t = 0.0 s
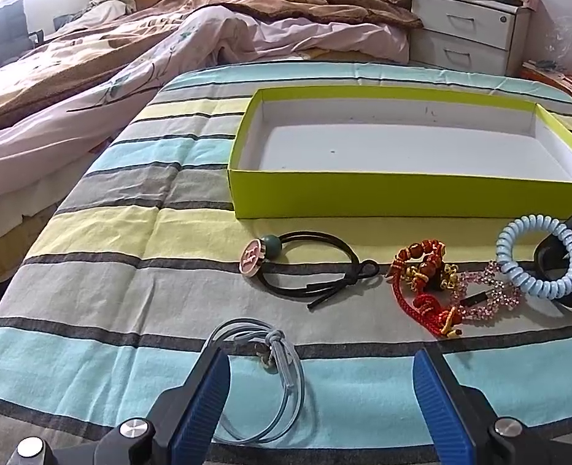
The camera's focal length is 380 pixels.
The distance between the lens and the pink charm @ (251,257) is 19.5 cm.
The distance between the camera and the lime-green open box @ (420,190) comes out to 21.1 cm.
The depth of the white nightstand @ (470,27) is 107.5 cm.
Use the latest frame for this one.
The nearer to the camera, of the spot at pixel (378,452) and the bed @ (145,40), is the spot at pixel (378,452).
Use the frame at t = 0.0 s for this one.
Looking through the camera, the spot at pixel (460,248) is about 20.6 cm away.
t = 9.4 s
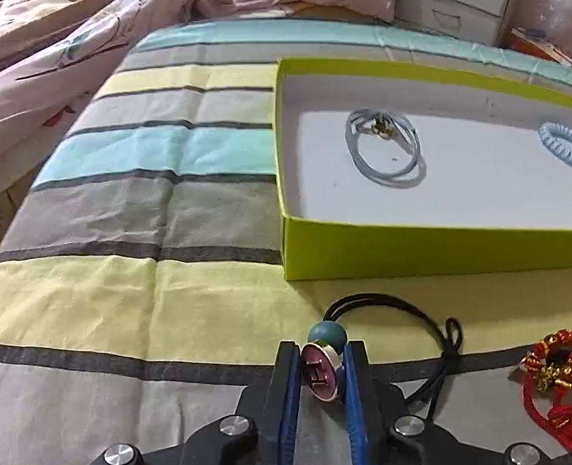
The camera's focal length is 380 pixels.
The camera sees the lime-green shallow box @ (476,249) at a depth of 13.9 cm.
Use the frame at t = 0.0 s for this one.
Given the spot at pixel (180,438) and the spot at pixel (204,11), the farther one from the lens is the spot at pixel (204,11).
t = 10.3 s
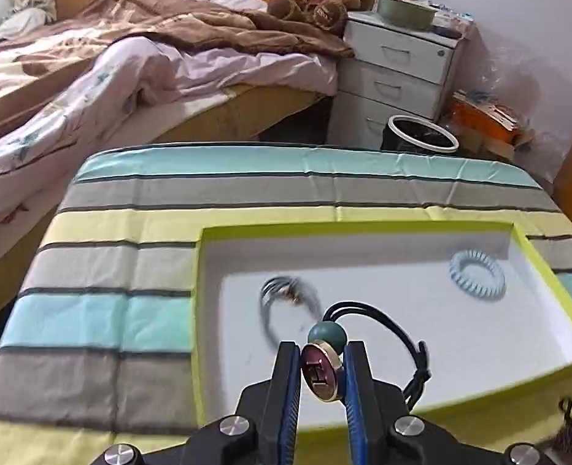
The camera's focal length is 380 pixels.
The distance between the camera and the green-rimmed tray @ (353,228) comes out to 28.9 cm.
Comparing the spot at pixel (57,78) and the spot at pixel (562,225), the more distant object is the spot at pixel (57,78).
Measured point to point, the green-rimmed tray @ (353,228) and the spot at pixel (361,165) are 15.1 cm apart.
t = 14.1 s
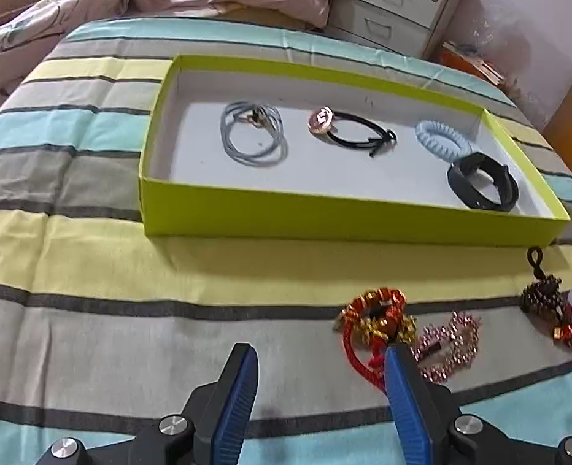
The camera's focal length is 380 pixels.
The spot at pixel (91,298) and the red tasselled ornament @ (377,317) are 12.6 cm apart.
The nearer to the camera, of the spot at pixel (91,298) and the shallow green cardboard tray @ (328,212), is the spot at pixel (91,298).
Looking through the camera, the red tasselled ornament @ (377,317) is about 15.7 cm away.
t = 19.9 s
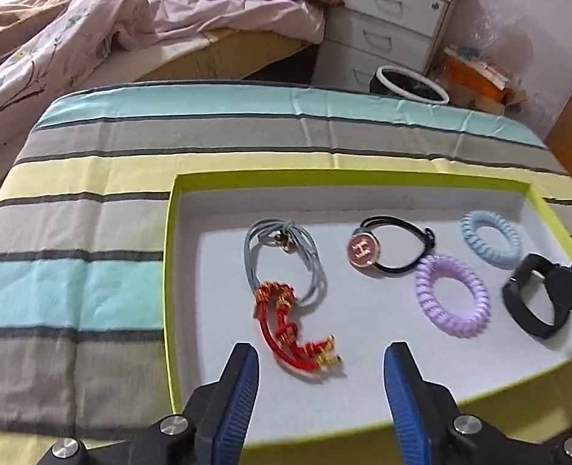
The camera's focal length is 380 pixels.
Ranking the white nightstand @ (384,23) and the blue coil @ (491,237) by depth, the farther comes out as the white nightstand.
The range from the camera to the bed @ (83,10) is 50.1 cm.
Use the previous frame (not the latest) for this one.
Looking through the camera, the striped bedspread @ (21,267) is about 14.6 cm away.
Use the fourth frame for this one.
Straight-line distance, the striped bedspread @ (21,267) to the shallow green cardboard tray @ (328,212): 15.2 cm.
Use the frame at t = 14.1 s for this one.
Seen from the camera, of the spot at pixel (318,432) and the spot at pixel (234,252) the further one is the spot at pixel (234,252).
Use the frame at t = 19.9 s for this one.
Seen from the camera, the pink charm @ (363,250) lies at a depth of 21.8 cm.
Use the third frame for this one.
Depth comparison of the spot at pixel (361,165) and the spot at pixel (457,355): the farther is the spot at pixel (361,165).
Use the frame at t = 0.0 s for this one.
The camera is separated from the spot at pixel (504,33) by 100.1 cm.
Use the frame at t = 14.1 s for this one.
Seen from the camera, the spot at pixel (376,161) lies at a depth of 25.7 cm.
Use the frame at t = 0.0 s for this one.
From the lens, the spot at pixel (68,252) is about 21.7 cm away.
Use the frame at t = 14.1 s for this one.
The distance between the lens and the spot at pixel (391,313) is 15.1 cm.
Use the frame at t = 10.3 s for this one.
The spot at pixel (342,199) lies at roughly 36.5 cm from the camera.
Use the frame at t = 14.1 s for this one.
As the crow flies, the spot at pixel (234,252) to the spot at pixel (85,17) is 63.0 cm.
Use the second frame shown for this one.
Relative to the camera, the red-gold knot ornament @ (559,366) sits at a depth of 11.0 cm.
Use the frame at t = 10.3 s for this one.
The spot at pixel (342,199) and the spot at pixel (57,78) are 81.0 cm apart.
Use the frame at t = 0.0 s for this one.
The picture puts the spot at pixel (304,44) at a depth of 97.7 cm.
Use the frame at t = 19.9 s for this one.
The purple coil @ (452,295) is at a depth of 21.7 cm.
